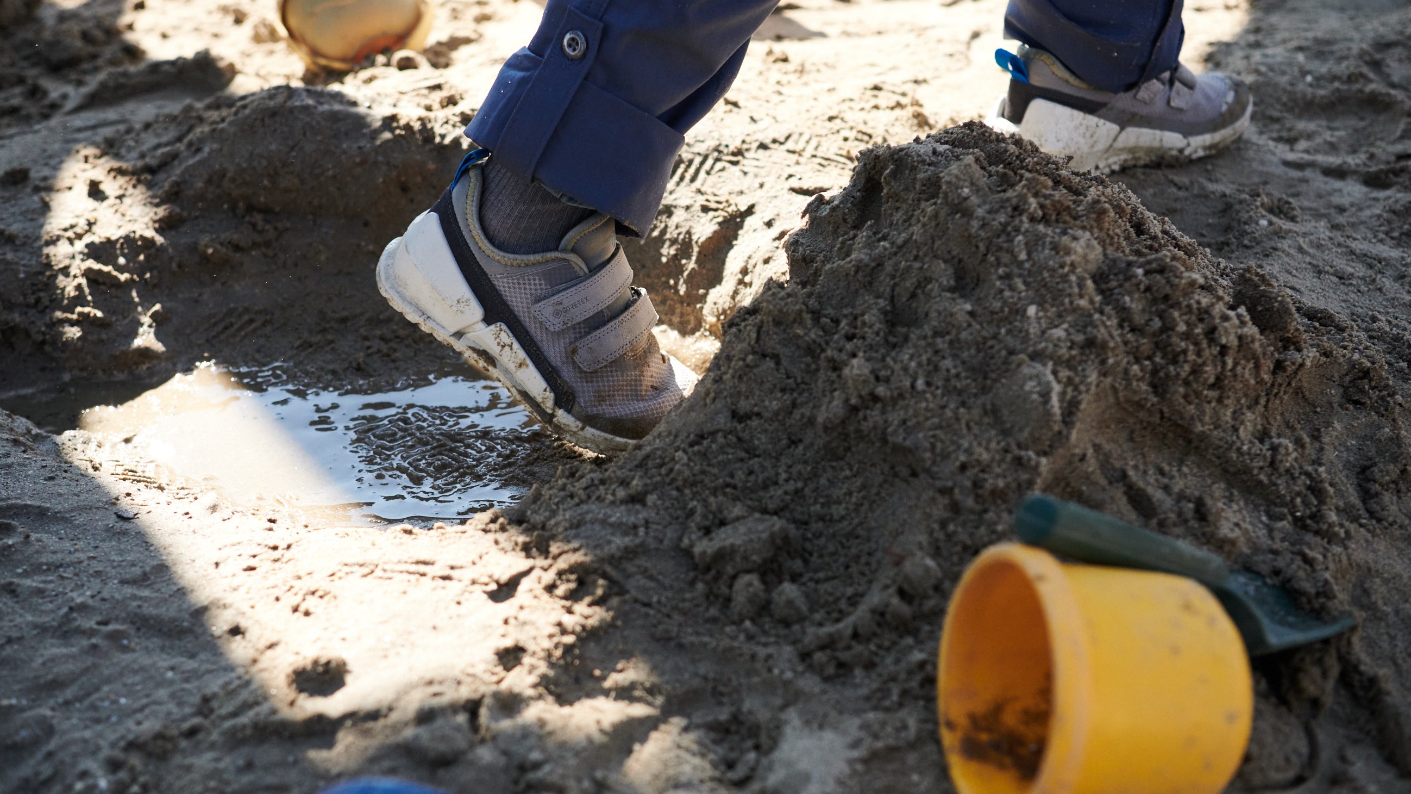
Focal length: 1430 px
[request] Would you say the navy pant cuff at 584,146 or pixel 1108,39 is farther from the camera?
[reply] Pixel 1108,39.
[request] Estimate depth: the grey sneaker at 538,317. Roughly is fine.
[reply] 90 cm.
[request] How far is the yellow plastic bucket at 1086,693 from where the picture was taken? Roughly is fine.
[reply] 56 cm.
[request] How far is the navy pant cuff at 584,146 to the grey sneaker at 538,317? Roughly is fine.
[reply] 13 cm.
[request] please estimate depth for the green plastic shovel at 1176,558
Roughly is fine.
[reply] 62 cm.
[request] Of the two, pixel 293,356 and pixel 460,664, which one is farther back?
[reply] Pixel 293,356.
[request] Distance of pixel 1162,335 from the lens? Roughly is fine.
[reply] 75 cm.
